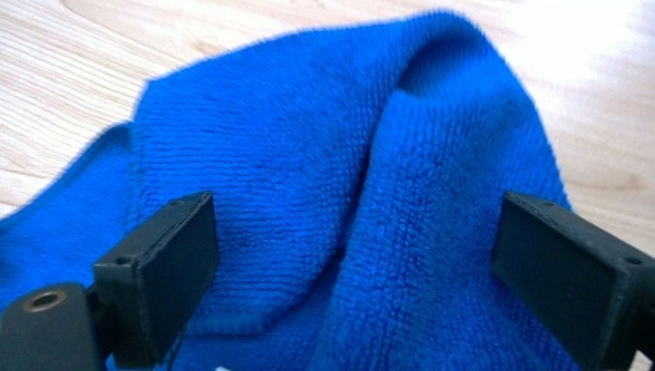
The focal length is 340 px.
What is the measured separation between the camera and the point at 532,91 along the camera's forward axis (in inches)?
6.44

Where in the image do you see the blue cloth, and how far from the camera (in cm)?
(348, 192), 10.1 cm

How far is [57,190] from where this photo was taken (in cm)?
12.7

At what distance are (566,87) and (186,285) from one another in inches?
7.46

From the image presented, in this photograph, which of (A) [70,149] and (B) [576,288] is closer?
(B) [576,288]

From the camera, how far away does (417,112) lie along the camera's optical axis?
0.330 feet

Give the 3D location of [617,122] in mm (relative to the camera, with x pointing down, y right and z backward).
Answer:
(-29, 136, -156)

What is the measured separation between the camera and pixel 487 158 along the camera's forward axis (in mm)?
108

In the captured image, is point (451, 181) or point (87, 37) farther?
point (87, 37)

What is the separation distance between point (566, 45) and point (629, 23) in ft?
0.153

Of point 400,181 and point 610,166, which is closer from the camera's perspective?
point 400,181

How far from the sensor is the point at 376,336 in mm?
82

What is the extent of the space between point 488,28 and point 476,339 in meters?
0.168

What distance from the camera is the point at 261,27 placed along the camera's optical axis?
0.181 m

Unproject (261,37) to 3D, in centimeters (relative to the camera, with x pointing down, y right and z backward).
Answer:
(-7.8, -3.4, -17.7)

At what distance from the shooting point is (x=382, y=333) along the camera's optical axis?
0.270 ft

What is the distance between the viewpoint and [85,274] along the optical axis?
0.326 ft

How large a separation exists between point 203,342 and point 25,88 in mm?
153
